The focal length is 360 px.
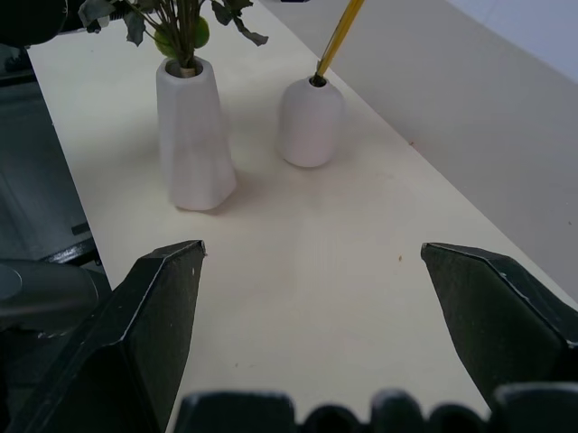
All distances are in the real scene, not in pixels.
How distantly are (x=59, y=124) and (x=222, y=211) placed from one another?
22.0cm

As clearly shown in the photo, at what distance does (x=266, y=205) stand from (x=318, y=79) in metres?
0.13

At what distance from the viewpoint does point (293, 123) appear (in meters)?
0.35

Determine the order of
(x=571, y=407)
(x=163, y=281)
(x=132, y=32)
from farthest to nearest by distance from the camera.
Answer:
(x=132, y=32)
(x=163, y=281)
(x=571, y=407)

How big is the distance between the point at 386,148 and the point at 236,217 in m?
0.21

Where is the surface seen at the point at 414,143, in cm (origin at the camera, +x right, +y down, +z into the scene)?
(16.4, -9.2, 44.6)

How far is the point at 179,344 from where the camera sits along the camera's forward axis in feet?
0.27

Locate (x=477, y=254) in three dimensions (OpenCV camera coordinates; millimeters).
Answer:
(44, 9, 81)

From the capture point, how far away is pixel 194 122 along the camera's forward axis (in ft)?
0.90

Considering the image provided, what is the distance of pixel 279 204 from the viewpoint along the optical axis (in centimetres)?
36.5

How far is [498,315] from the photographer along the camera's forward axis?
7.0 centimetres

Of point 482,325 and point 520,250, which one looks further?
point 520,250

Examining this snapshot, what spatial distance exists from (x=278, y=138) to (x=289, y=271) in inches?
5.91

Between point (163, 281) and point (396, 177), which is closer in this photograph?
point (163, 281)

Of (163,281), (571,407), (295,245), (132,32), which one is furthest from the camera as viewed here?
(295,245)

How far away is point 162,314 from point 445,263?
0.231 ft

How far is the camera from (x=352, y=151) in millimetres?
426

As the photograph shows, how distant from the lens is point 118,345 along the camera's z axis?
5.7cm

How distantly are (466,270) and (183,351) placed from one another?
0.228ft

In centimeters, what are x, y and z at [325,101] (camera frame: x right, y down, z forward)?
(3.9, -11.0, 33.6)

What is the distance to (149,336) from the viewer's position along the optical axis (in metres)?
0.06

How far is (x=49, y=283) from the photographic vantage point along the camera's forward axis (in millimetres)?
414

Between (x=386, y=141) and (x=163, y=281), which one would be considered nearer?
(x=163, y=281)
